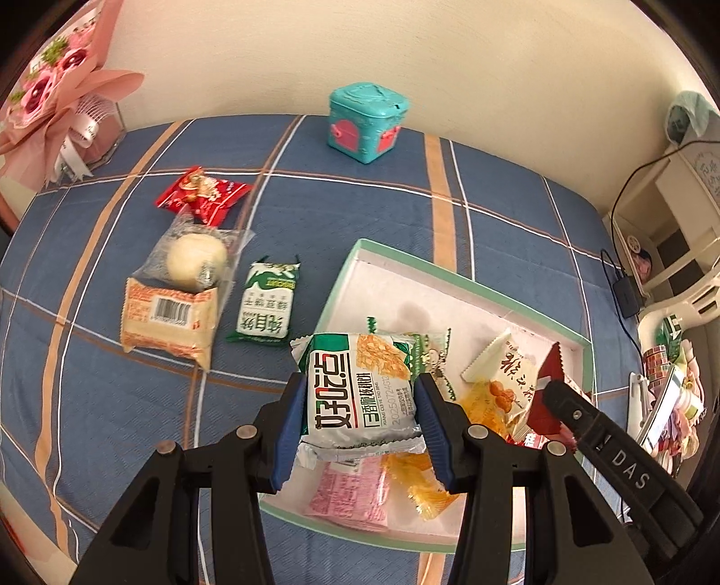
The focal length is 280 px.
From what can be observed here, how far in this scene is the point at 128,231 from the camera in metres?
0.234

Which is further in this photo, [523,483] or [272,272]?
[272,272]

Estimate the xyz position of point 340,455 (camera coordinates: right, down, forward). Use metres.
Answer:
(-0.008, 0.063, 0.106)

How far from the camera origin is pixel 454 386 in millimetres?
225

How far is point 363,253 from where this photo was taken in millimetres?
248

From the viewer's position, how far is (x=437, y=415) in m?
0.085

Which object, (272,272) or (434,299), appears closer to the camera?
(272,272)

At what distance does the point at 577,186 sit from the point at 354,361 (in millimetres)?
615

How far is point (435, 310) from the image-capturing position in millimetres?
250

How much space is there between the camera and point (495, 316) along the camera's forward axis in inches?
10.15

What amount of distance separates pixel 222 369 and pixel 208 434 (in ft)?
0.186

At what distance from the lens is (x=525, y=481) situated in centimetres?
6.0

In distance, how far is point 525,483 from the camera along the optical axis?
6.0 centimetres

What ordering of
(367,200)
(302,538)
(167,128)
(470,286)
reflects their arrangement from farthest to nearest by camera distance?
(167,128), (367,200), (470,286), (302,538)

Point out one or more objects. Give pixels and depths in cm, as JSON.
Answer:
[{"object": "green packet", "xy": [361, 390], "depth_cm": 11.6}]

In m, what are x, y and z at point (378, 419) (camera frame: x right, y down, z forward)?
(0.008, 0.046, 0.109)

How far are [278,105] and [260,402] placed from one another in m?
0.451

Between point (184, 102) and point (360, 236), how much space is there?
44.2 centimetres
